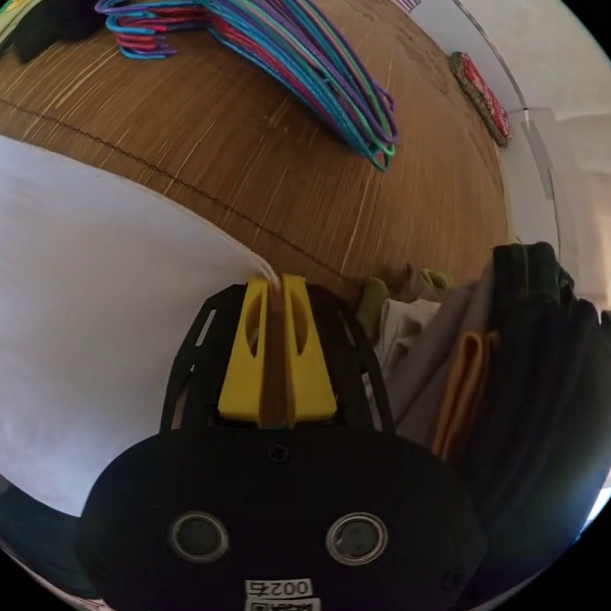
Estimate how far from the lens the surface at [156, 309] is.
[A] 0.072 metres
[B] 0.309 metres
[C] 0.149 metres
C
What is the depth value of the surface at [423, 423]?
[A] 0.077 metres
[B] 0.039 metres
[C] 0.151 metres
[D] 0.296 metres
C
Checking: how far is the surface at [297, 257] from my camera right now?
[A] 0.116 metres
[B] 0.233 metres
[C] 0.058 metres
B
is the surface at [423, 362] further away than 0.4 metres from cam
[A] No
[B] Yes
A
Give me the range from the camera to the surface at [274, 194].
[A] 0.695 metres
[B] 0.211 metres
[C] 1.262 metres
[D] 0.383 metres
B
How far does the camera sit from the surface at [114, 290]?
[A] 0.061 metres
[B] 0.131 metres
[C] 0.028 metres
B
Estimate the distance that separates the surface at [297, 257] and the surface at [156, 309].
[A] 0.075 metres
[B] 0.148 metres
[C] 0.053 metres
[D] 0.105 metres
B
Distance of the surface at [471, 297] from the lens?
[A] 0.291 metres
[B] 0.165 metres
B
